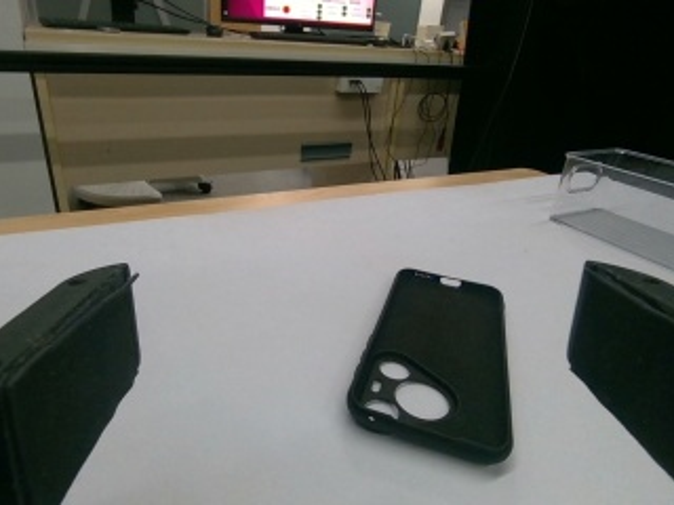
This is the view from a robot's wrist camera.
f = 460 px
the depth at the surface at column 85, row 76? 1.204 m
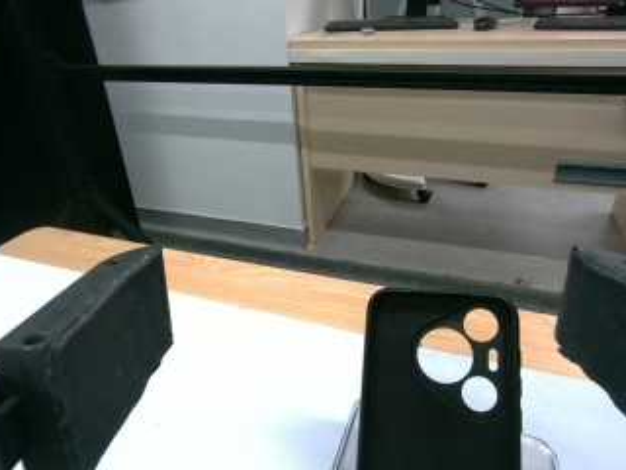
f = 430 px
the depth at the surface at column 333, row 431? 0.295 m
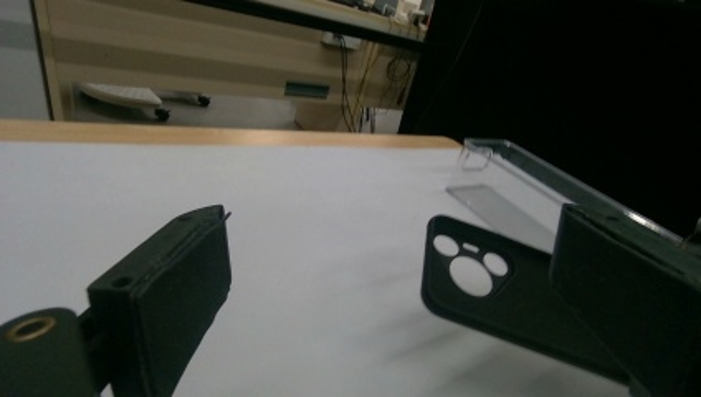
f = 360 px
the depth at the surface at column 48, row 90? 1.138 m
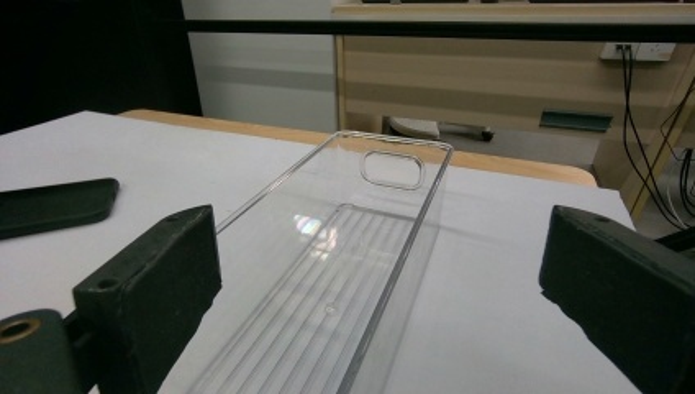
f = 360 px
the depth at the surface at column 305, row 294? 0.240 m
